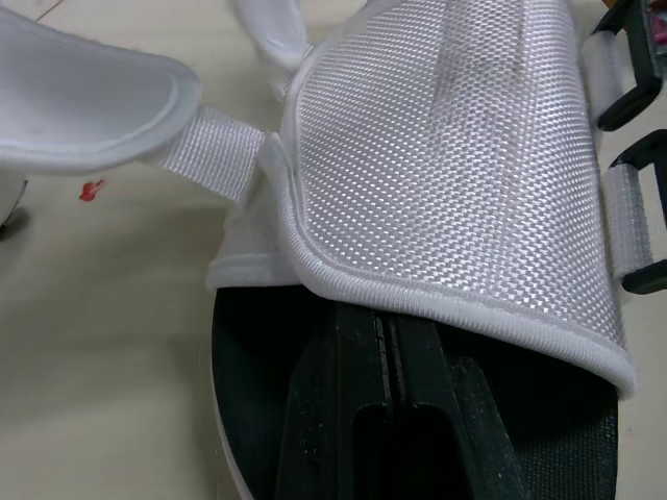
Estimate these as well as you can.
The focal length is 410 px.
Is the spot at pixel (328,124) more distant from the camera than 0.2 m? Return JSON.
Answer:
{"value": false}
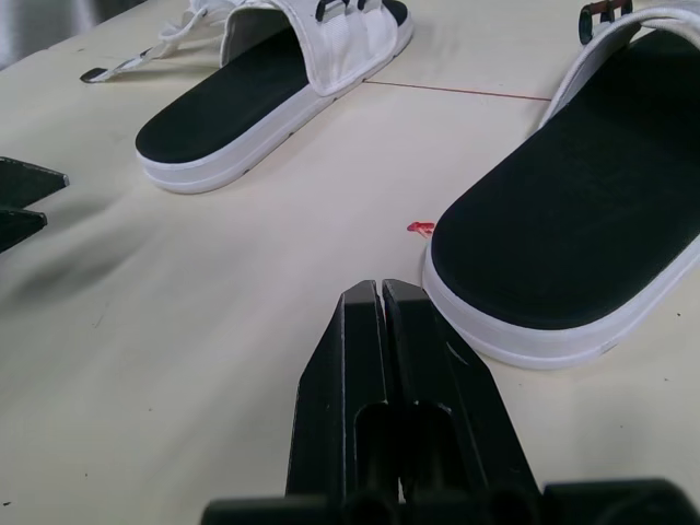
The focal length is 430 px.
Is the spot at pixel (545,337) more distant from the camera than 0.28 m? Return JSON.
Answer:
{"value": false}
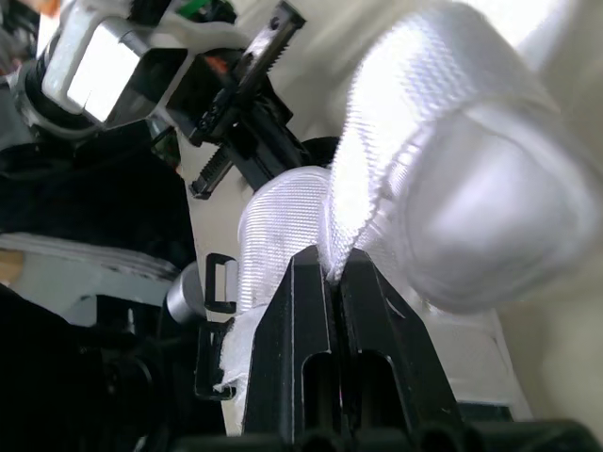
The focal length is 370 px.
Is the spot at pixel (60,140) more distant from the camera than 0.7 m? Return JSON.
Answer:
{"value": false}
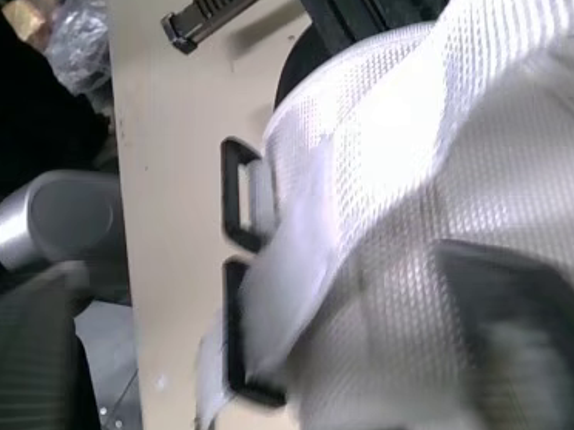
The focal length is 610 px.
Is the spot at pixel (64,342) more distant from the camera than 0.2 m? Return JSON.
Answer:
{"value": false}
